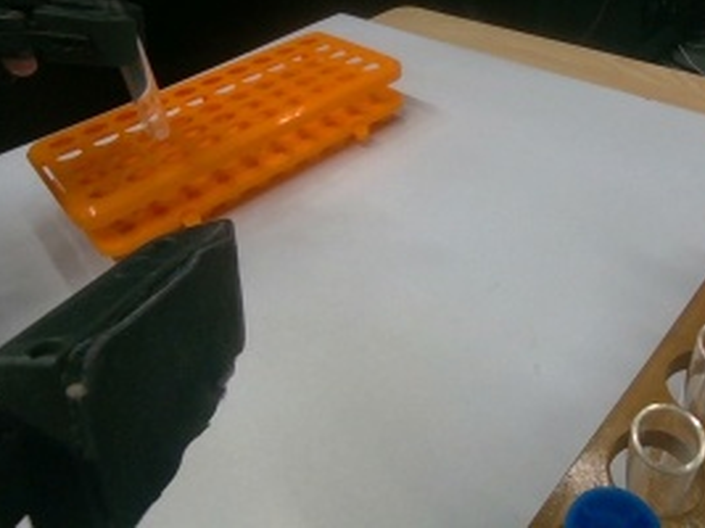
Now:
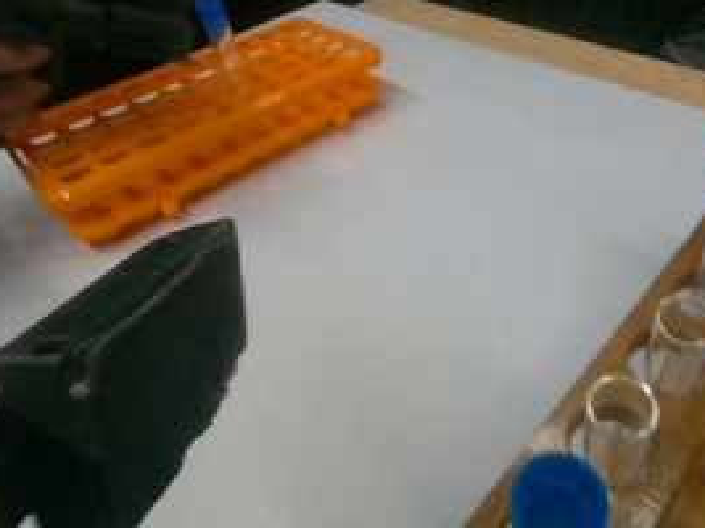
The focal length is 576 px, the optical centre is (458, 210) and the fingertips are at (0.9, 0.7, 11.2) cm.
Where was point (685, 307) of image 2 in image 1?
out of view
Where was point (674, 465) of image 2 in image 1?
out of view
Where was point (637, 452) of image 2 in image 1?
[684, 483]
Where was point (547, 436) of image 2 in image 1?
[589, 463]
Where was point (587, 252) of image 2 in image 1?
[613, 266]
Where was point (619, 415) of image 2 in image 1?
[661, 443]
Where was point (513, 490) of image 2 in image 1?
[565, 525]
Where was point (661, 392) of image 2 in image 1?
[701, 417]
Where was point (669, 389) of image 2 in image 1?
out of view
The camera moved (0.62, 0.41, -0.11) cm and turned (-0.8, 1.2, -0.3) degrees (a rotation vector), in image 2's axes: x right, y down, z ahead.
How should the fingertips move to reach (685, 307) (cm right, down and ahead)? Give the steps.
In image 1: out of view, so can't triangulate
Depth: about 14.6 cm
Right of the camera = (x - centre x) * depth / focal length = (685 - 458) * 14.6 / 576 = 5.8 cm
Down from the camera = (y - centre y) * depth / focal length = (307 - 210) * 14.6 / 576 = 2.5 cm
From the fingertips = (right, down, depth) - fingertips = (5.8, 2.5, 14.6) - (0.9, 0.7, 11.2) = (4.9, 1.8, 3.4) cm
Would closing now pinch that exact spot? no
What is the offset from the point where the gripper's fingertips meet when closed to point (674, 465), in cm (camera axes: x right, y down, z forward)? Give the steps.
In image 1: out of view, so can't triangulate
Depth: about 13.7 cm
Right of the camera = (x - centre x) * depth / focal length = (674 - 458) * 13.7 / 576 = 5.1 cm
Down from the camera = (y - centre y) * depth / focal length = (465 - 210) * 13.7 / 576 = 6.1 cm
From the fingertips = (right, down, depth) - fingertips = (5.1, 6.1, 13.7) - (0.9, 0.7, 11.2) = (4.2, 5.4, 2.5) cm
Would closing now pinch that exact spot? no
